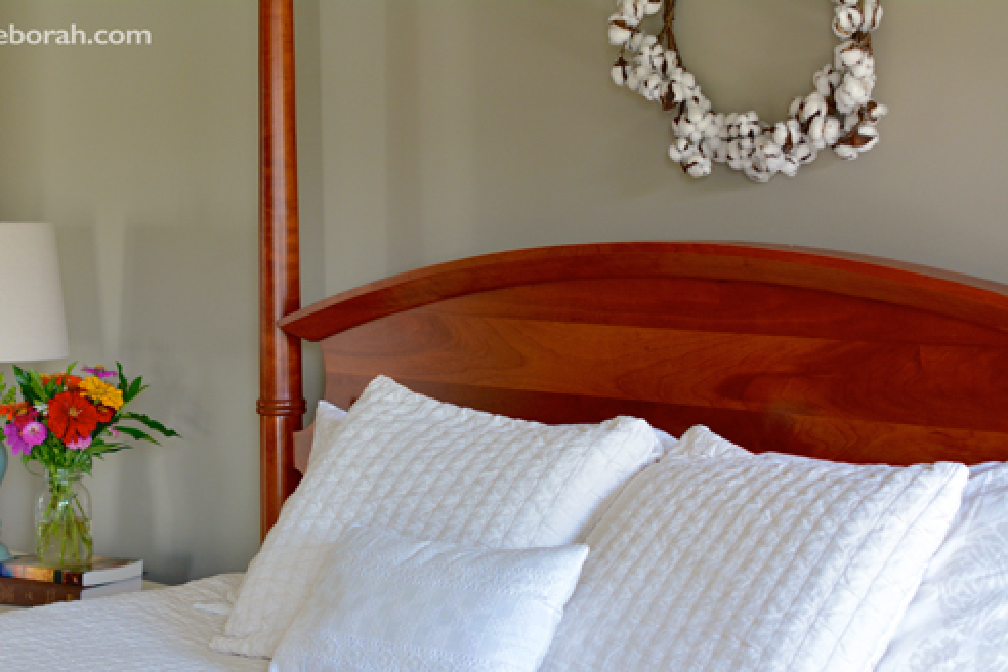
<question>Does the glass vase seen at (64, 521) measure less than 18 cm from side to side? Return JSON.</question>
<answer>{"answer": true}</answer>
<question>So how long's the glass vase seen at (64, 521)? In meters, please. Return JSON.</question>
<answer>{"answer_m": 0.166}</answer>
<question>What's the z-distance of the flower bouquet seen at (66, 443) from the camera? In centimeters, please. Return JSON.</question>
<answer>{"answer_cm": 318.3}</answer>
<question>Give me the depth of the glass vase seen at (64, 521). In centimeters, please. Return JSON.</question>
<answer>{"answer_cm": 325.1}</answer>
